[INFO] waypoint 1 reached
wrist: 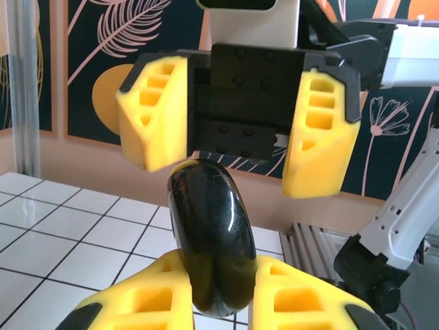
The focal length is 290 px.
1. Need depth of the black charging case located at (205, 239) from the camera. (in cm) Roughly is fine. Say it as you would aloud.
Seven centimetres
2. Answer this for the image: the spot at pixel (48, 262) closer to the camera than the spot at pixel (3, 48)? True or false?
True
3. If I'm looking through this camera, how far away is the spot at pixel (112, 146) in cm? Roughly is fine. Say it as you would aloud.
Seventy-five centimetres
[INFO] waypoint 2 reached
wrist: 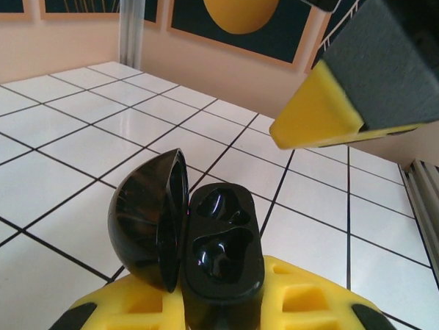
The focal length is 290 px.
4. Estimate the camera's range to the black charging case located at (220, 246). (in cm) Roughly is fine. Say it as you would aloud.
Eight centimetres
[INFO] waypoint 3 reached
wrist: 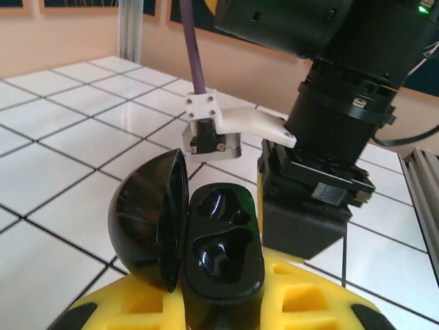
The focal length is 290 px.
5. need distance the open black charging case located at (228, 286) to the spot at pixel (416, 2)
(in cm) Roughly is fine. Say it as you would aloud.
Seventeen centimetres
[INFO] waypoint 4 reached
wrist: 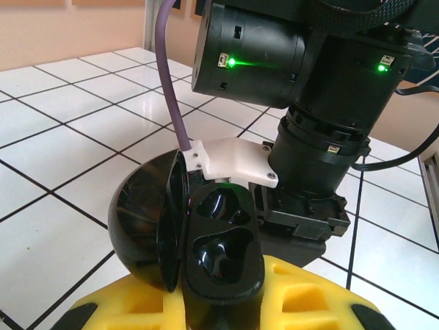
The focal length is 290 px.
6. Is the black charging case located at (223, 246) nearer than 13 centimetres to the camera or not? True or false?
True
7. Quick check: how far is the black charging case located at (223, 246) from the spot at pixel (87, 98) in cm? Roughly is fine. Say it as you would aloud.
Forty-seven centimetres
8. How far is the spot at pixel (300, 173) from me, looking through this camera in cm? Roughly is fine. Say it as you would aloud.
Twenty centimetres
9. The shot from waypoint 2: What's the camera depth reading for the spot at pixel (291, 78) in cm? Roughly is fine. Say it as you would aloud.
Sixty-five centimetres
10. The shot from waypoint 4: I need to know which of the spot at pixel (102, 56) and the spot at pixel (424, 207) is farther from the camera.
The spot at pixel (102, 56)
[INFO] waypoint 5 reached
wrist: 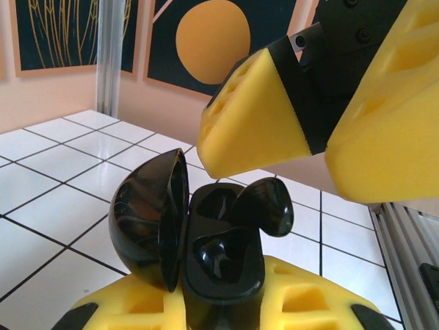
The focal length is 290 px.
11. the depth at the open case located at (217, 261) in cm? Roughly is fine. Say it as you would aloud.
Eight centimetres
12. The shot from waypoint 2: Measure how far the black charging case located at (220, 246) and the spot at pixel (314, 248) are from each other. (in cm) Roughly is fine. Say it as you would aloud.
Twenty-eight centimetres
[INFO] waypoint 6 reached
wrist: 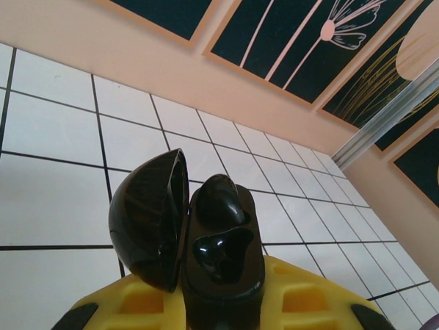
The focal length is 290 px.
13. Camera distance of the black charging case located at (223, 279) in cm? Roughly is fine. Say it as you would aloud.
Seven centimetres
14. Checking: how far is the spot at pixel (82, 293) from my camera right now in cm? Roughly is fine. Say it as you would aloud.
Twenty-two centimetres
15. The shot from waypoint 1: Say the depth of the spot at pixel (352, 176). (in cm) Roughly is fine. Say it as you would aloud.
Seventy-two centimetres
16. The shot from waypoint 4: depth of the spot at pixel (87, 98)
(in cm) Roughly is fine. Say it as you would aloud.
Forty-seven centimetres
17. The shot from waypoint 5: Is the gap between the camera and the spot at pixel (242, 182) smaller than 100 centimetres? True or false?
True
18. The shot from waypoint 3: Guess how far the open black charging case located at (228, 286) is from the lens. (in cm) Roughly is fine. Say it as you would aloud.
Six centimetres
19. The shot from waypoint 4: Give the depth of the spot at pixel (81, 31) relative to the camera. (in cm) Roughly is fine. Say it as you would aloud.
Fifty-nine centimetres
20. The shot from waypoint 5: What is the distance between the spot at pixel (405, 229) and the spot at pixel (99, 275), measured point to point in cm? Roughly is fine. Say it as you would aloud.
Fifty-five centimetres
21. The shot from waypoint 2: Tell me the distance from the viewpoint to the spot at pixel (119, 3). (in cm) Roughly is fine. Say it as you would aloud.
Sixty-eight centimetres
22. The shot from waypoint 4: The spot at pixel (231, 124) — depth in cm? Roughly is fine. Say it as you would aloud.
Fifty-one centimetres
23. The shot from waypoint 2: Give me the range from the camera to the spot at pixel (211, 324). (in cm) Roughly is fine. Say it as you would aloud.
Six centimetres
